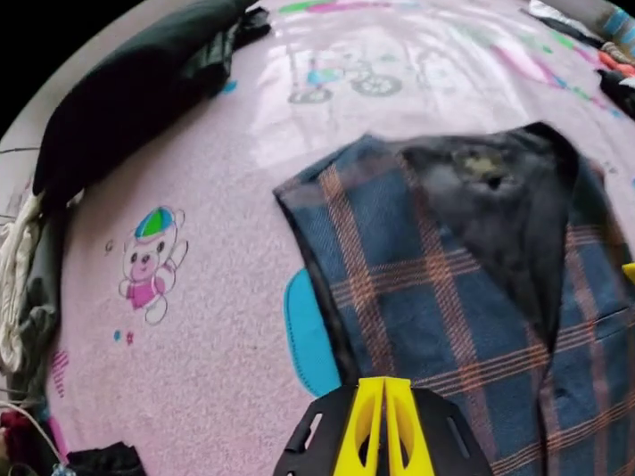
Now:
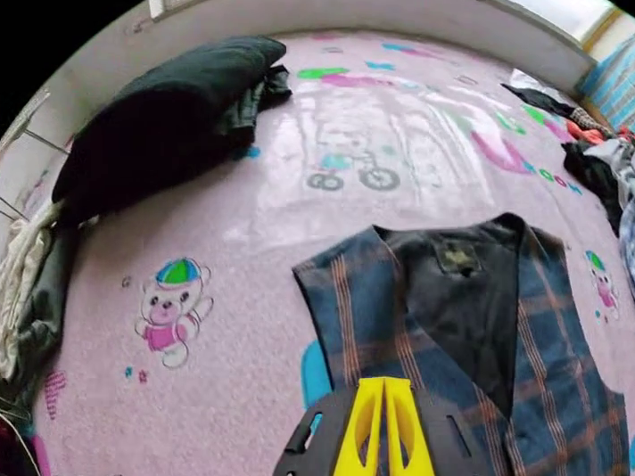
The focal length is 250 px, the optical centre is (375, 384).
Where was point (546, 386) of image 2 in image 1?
[596, 334]
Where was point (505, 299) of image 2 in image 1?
[544, 220]
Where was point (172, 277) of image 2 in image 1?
[149, 230]
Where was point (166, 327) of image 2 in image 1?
[146, 283]
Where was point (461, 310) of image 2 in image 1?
[489, 229]
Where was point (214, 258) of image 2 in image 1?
[188, 198]
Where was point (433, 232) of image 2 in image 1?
[449, 137]
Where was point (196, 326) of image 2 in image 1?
[173, 275]
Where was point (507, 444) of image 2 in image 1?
[542, 402]
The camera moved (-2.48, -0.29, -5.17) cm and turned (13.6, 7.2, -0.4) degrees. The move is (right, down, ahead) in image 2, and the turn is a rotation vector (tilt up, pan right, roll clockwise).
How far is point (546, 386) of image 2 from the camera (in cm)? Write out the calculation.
Same point in image 1: (596, 334)
Lens distortion: too large to triangulate
Estimated depth ≈ 26.7 cm
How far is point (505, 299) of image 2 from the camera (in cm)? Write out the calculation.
Same point in image 1: (544, 220)
Lens distortion: too large to triangulate
Estimated depth ≈ 27.6 cm
